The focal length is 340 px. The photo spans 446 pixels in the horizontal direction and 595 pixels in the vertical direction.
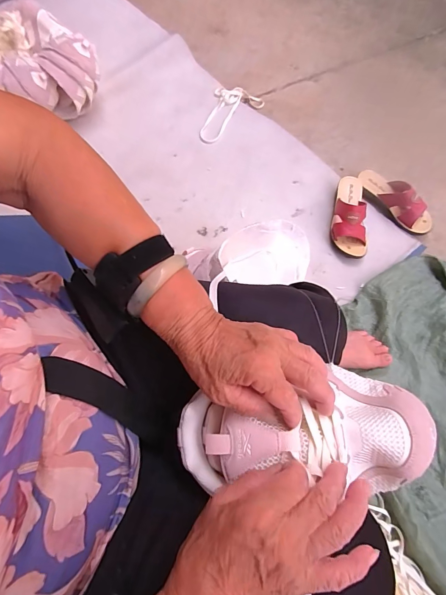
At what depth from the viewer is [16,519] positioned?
21.8 centimetres

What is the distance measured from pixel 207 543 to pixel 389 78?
1388mm

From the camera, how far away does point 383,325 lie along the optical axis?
0.743m

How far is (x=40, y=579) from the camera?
0.772ft

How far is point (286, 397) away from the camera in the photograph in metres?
0.261

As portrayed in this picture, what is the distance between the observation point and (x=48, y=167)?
0.803 ft

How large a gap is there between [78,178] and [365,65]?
49.96 inches

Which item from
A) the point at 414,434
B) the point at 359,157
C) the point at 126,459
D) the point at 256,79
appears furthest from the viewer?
the point at 256,79

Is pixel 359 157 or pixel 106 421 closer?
pixel 106 421

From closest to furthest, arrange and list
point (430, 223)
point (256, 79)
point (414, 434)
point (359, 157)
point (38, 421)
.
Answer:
point (38, 421), point (414, 434), point (430, 223), point (359, 157), point (256, 79)

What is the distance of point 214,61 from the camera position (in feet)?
3.483

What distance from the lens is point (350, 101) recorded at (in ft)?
3.487

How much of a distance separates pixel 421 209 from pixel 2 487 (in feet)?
3.043

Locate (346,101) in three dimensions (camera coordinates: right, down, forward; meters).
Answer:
(0.407, -0.643, 1.058)

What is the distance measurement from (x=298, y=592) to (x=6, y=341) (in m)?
0.244

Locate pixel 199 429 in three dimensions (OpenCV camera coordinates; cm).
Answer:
(-2.0, 12.2, 32.0)

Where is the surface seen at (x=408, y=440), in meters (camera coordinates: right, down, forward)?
(0.155, 0.118, 0.276)

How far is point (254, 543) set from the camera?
216mm

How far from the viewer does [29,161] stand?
0.786ft

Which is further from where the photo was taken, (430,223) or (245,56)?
(245,56)

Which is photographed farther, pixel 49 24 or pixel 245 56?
pixel 245 56

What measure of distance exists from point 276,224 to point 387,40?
1.109 metres

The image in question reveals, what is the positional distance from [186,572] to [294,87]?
1217mm
